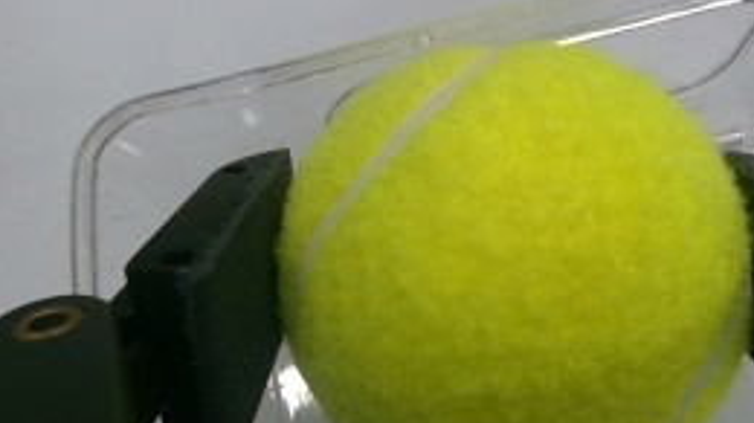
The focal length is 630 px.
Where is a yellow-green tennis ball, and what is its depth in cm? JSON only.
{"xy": [517, 236], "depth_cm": 7.6}
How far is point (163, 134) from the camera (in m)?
0.100
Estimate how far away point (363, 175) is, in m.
0.084
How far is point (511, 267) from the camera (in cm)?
7.6
